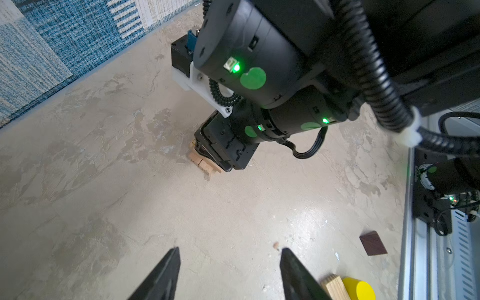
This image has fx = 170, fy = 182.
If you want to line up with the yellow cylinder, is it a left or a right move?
right
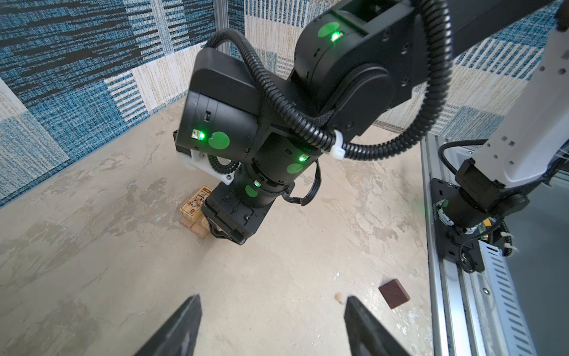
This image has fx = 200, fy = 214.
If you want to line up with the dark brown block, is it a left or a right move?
right
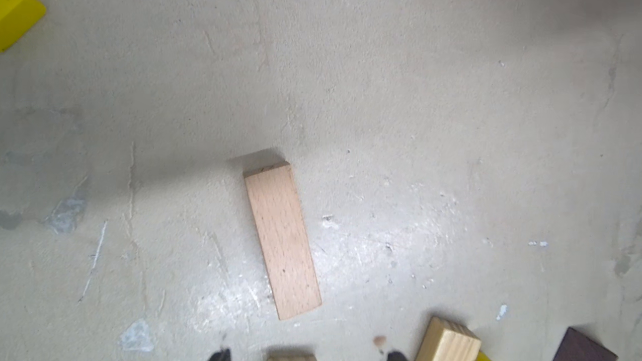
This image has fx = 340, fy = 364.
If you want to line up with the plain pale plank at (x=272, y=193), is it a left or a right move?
left
